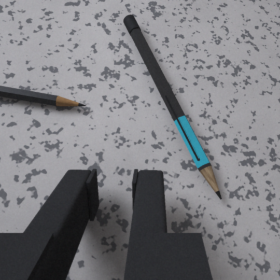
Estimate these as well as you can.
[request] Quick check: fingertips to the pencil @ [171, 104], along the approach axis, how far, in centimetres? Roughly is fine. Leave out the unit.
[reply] 4
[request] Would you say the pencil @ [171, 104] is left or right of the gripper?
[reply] right
